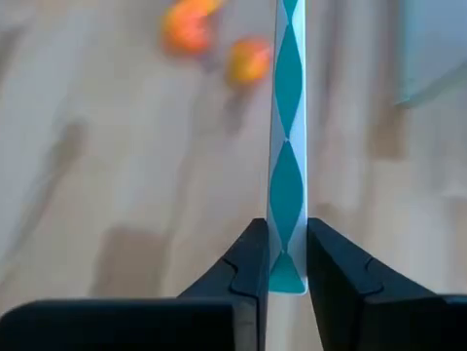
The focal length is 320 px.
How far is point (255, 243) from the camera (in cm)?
8.3
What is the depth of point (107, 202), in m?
0.21
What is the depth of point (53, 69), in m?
0.22
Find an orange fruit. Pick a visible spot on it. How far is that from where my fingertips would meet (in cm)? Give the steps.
Where the fingertips would meet: pixel (290, 229), depth: about 10.9 cm
Orange fruit: pixel (250, 52), depth: about 22.8 cm
Forward = object depth - fingertip depth = 22.8 - 10.9 = 11.9 cm
Right of the fingertips: about -1.7 cm
Down from the fingertips: about -10.8 cm
Total distance = sqrt(forward^2 + right^2 + down^2) = sqrt(11.9^2 + (-1.7)^2 + (-10.8)^2) = 16.2 cm
